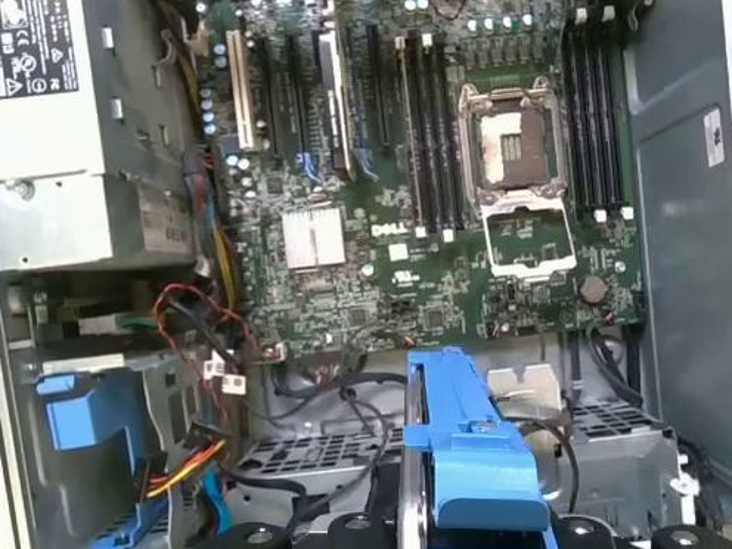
**Question:** how far apart pixel (x=557, y=49) and pixel (x=197, y=33)
(in centimetres) Format: JSON
**Answer:** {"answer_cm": 26.9}

**Question:** Work out how far pixel (x=616, y=292) is from the camera's viewpoint. (in centimetres) Format: JSON
**Answer:** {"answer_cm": 45.3}

**Question:** Identify the one closer to the camera: pixel (x=197, y=33) or pixel (x=40, y=120). Format: JSON
**Answer:** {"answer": "pixel (x=40, y=120)"}

